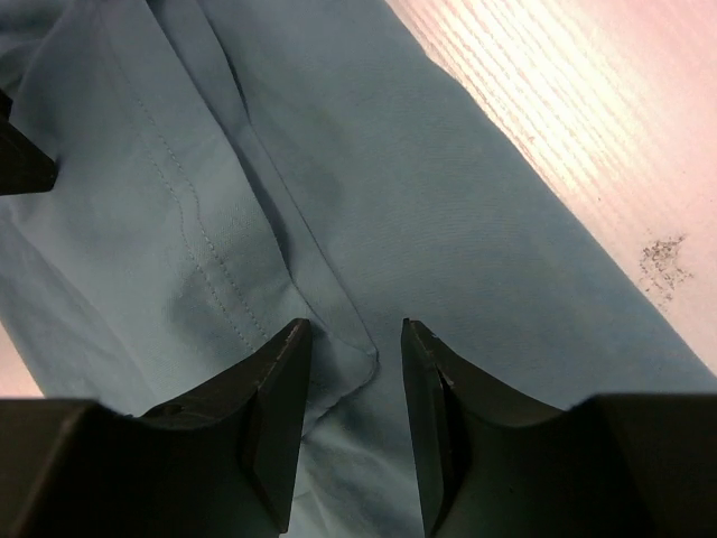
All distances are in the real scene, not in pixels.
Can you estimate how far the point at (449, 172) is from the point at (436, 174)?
~0.5 cm
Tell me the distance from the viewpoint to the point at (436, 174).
Somewhere near 15.1 cm.
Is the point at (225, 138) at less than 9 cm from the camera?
nope
